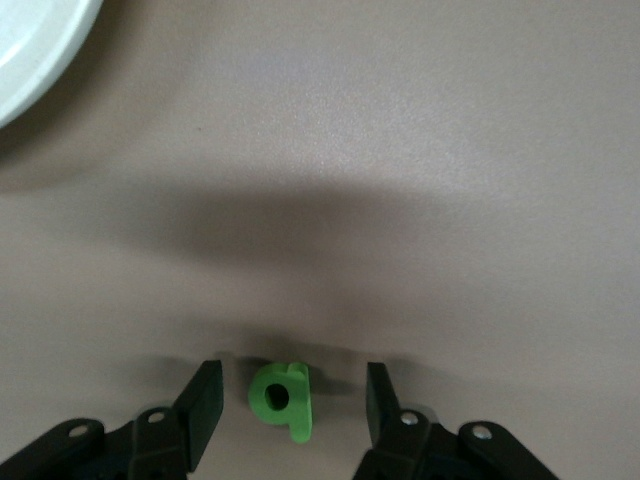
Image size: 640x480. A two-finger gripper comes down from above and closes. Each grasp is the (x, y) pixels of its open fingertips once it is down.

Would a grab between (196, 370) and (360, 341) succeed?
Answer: No

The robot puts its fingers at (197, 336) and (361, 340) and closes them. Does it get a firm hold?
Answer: No

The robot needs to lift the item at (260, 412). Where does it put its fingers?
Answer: [[230, 403], [337, 395]]

